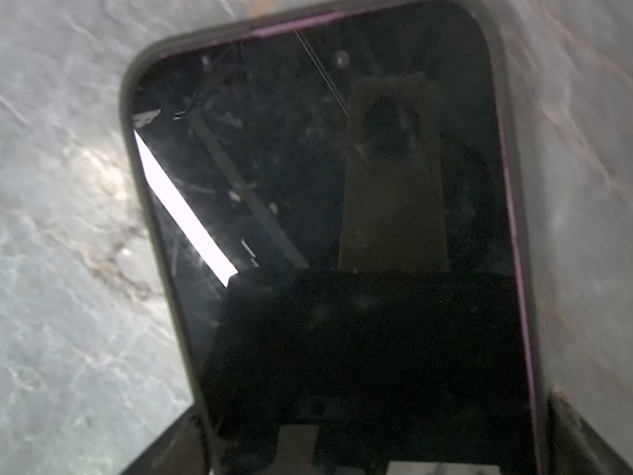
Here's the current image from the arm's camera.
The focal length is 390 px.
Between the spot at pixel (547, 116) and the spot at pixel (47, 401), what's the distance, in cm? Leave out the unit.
13.5
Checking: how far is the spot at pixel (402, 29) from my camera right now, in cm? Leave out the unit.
7.6
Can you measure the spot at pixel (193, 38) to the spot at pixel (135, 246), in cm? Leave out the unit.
4.6
